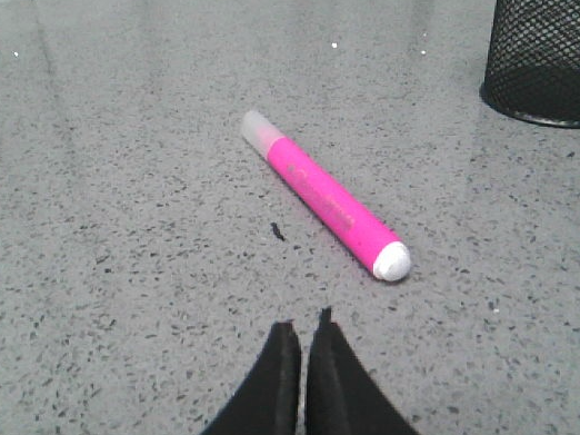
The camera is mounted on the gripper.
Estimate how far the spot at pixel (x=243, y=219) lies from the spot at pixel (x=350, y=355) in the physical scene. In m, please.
0.141 metres

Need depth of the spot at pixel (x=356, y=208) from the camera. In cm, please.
20.9 centimetres

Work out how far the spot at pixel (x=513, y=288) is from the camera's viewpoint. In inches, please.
7.5 inches

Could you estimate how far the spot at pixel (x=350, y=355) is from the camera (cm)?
9.6 centimetres

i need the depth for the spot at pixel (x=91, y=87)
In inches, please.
14.1 inches

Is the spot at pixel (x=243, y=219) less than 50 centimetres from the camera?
Yes

